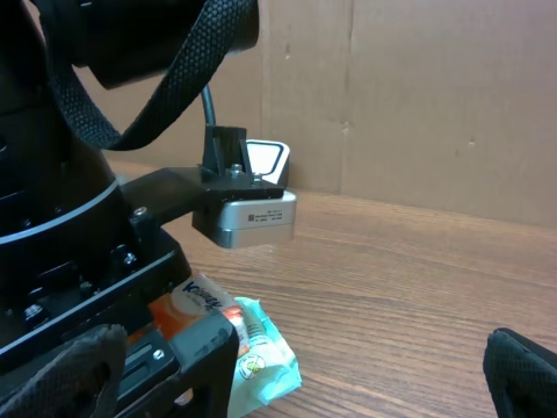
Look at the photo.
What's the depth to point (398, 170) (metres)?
around 0.603 m
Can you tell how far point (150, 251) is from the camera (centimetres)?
around 14.6 cm
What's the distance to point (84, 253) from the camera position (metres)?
around 0.139 m
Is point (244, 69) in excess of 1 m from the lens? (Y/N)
N
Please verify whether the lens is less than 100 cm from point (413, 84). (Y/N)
Y
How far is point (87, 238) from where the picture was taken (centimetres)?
around 13.9 cm
